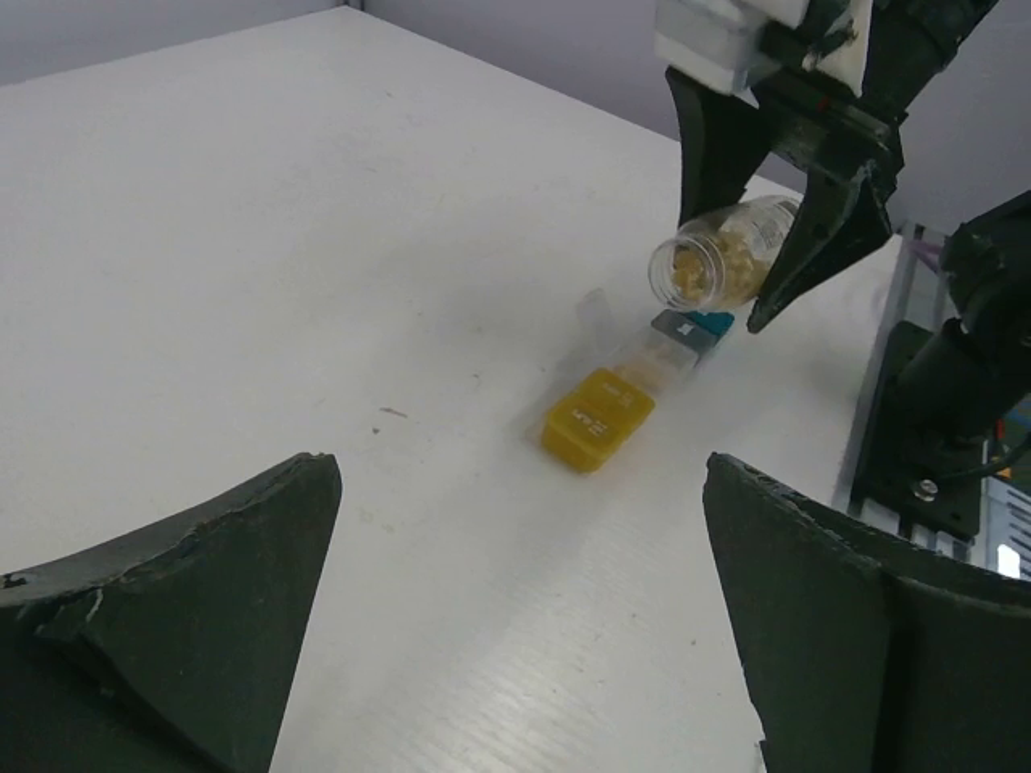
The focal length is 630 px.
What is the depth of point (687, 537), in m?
0.328
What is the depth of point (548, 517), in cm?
32.2
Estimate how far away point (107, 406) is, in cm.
32.2
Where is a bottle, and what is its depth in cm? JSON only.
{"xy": [714, 266], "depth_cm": 29.6}
